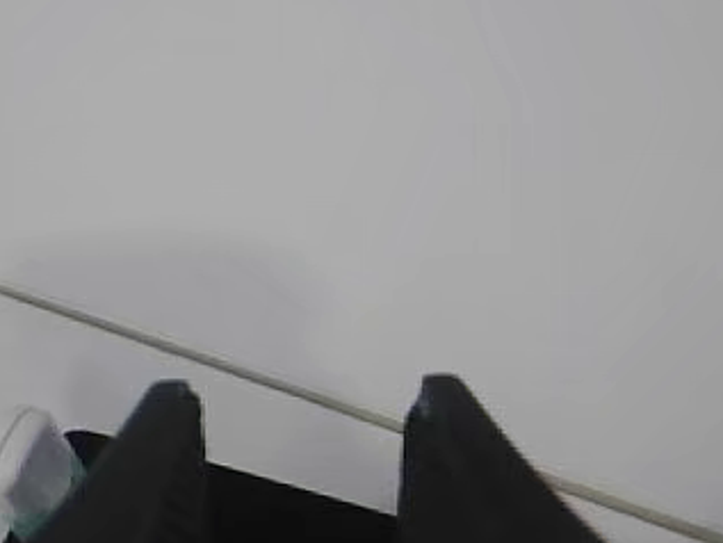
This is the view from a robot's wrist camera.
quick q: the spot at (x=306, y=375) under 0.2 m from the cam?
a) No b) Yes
a
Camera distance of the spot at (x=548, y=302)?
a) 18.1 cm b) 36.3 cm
b
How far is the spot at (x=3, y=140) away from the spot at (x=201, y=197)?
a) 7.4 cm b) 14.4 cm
a
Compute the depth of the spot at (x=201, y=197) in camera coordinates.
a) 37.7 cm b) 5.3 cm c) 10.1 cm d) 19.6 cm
a
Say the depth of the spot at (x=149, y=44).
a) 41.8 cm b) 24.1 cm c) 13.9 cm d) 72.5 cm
a
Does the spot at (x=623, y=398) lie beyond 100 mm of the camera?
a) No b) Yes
b
